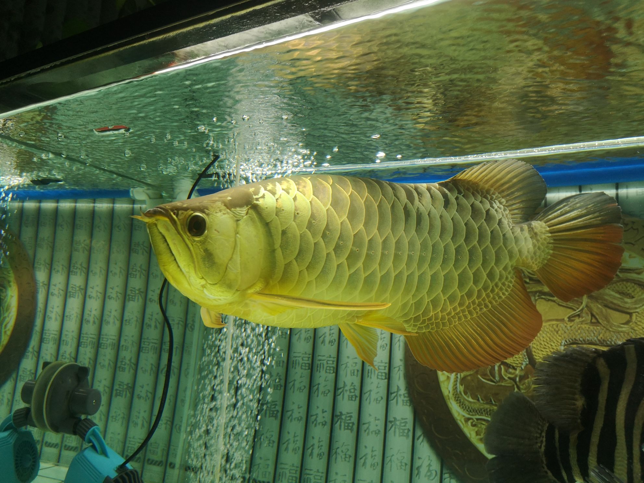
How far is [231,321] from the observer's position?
1.73m

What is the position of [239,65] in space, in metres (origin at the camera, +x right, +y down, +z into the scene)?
(-0.16, -0.33, 0.72)

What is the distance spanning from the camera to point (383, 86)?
796mm

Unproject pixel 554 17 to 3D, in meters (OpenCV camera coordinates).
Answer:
(0.33, -0.32, 0.54)

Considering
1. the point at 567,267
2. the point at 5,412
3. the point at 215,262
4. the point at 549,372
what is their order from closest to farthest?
the point at 215,262 < the point at 567,267 < the point at 549,372 < the point at 5,412

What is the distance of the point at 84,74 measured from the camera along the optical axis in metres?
0.73

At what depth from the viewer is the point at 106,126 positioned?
3.78ft

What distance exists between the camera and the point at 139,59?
653 mm

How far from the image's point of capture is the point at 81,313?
6.28 feet

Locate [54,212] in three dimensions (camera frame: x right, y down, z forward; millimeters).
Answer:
(-1332, -143, 1880)

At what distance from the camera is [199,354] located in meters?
2.04

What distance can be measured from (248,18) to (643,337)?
2.23 feet

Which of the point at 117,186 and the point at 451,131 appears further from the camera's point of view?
the point at 117,186

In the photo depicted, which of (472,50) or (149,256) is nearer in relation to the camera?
(472,50)

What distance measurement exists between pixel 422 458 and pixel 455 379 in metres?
0.36

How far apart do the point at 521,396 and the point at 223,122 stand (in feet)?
3.14

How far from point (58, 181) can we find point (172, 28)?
1.73 meters

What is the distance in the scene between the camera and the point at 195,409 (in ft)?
6.56

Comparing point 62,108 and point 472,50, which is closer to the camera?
point 472,50

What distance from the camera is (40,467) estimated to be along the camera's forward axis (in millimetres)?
1657

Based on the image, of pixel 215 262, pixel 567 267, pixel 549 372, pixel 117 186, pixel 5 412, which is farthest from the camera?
pixel 117 186

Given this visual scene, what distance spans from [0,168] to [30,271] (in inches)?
19.1

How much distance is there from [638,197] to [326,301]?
1.29m
